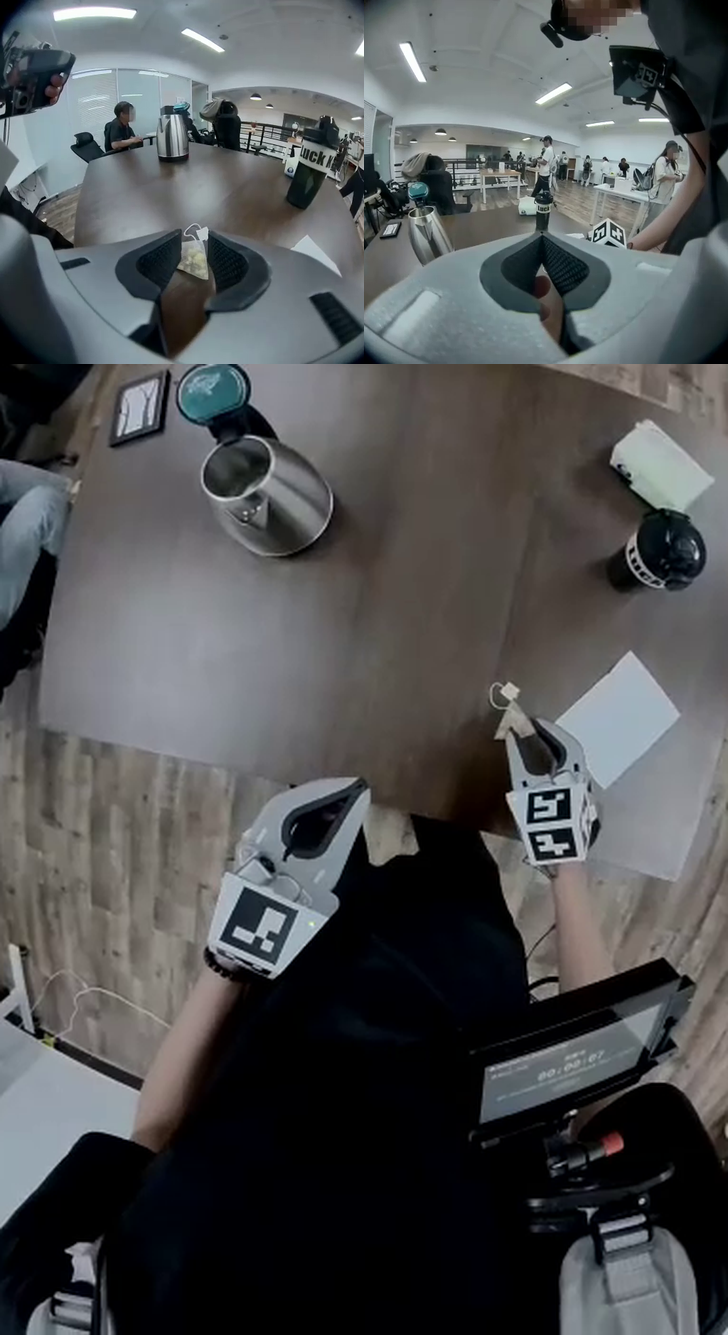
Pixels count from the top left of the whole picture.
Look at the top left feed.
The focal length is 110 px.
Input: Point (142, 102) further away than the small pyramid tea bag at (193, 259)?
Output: yep
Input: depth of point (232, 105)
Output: about 0.9m
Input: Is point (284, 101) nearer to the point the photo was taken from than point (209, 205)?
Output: nope
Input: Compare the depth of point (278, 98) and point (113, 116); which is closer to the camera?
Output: point (113, 116)
